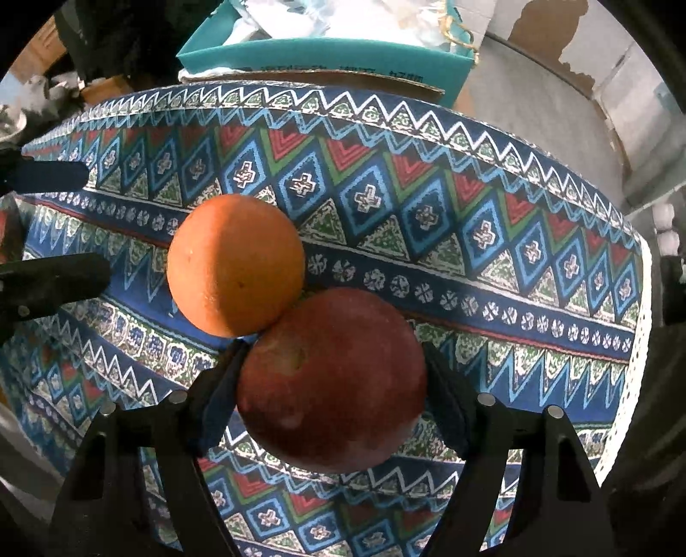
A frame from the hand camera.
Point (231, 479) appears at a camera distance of 11.9 cm.
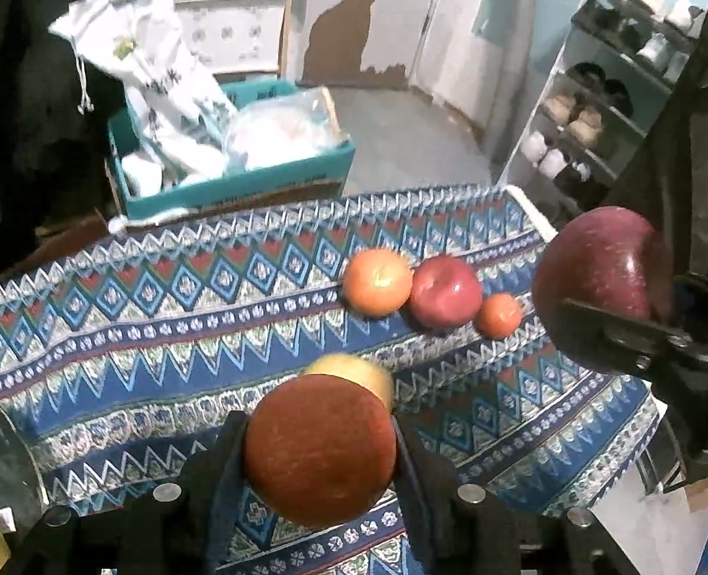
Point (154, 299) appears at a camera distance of 30.1 cm.
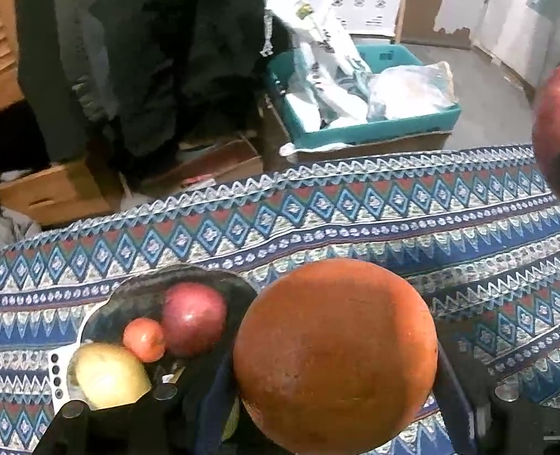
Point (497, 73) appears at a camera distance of 141.5 cm.
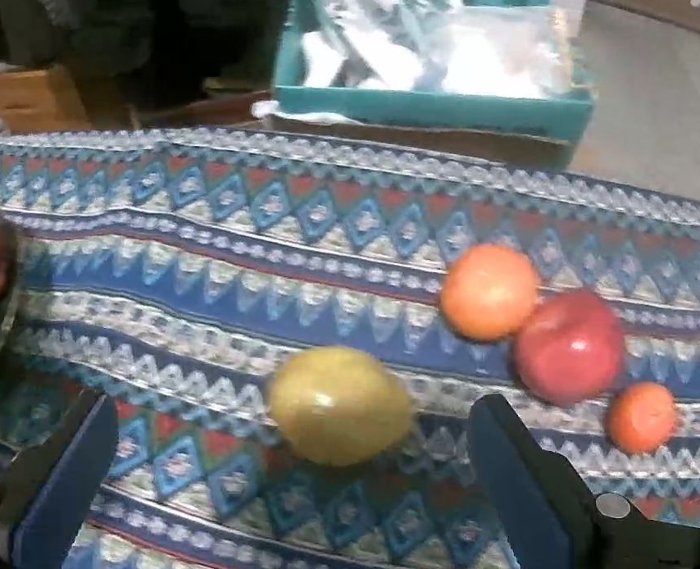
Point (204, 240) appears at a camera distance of 36.5 cm.
